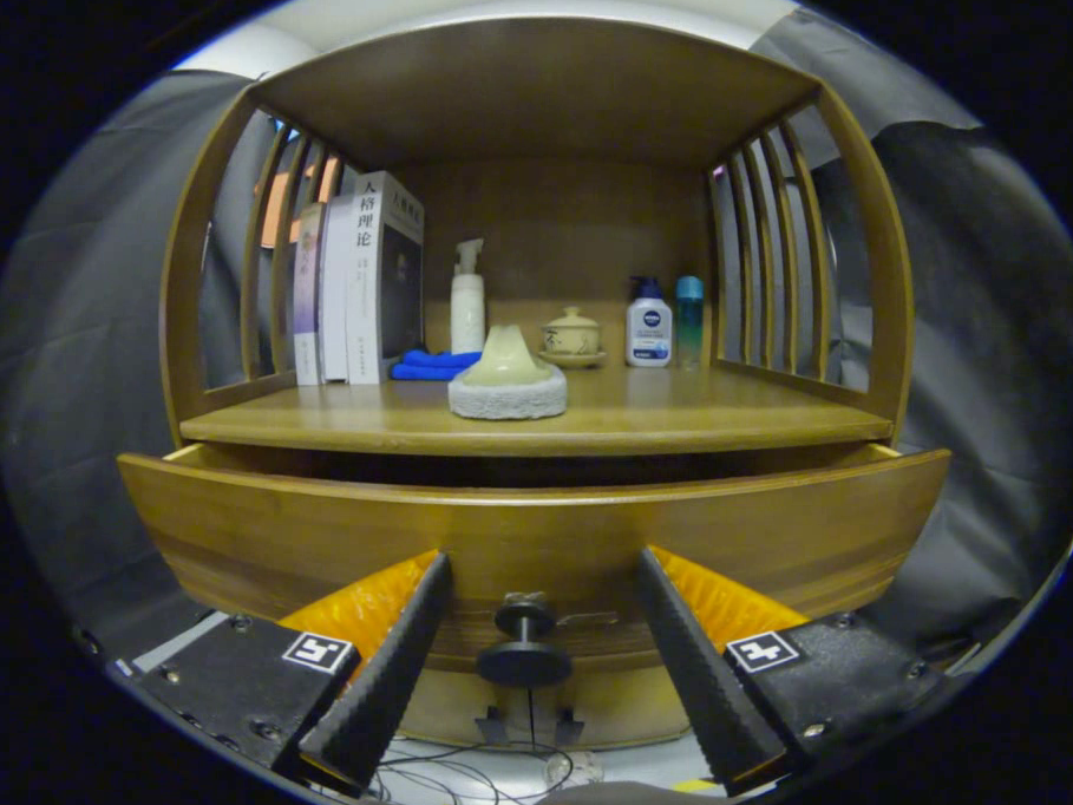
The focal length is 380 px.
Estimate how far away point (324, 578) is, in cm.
14.4
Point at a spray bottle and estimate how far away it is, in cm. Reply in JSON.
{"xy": [468, 299], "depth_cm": 46.2}
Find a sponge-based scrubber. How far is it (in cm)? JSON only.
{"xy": [508, 379], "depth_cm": 21.6}
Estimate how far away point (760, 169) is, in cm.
31.2
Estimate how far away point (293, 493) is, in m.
0.135
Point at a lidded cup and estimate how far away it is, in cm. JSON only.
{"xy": [573, 335], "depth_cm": 44.1}
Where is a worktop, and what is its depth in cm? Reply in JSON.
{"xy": [538, 424], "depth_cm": 20.7}
